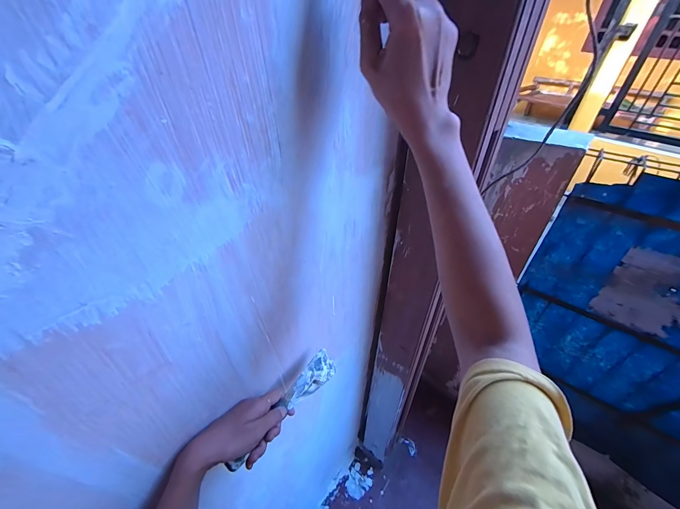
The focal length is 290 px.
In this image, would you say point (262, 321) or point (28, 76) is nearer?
point (28, 76)

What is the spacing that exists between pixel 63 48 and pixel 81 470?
31.9 centimetres

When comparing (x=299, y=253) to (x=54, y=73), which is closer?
(x=54, y=73)

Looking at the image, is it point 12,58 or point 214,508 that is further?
point 214,508

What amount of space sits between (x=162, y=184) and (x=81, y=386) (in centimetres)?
17.1

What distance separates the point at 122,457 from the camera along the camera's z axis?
0.280 metres

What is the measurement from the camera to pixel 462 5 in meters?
0.337

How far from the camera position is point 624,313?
873 millimetres

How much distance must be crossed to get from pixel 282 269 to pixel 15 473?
0.870 feet

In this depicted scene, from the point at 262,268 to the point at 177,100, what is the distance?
0.183m

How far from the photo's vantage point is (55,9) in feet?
0.470

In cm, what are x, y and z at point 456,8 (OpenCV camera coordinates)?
(13.4, -28.5, 34.1)

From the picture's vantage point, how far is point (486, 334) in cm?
27.4

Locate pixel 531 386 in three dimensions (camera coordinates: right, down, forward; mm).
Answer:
(148, 103, 229)

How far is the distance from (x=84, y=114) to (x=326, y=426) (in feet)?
2.895

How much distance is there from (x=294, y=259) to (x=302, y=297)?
7.7cm

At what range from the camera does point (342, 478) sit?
1300 millimetres

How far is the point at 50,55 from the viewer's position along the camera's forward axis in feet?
0.486

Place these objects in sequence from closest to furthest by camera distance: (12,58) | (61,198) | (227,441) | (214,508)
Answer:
(12,58), (61,198), (227,441), (214,508)

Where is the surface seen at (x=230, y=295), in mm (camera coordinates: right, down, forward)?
(-117, 44, 315)

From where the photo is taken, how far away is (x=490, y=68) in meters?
0.348

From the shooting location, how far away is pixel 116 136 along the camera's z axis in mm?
184

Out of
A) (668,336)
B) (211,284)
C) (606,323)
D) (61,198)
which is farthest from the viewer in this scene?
(606,323)
